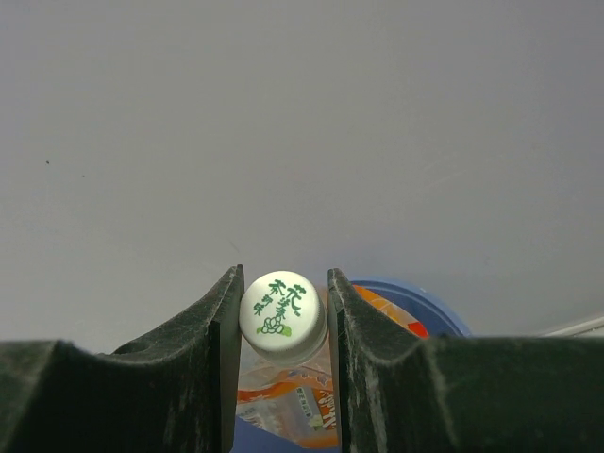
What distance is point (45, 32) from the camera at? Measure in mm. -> Its depth is about 274mm.
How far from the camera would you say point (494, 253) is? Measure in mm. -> It's about 420mm away.
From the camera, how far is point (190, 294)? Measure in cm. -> Estimated at 43.9cm.
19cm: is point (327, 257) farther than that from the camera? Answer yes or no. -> yes
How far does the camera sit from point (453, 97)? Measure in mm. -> Depth: 312mm.
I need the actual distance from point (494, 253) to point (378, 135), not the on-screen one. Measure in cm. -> Best guess: 20.8cm.
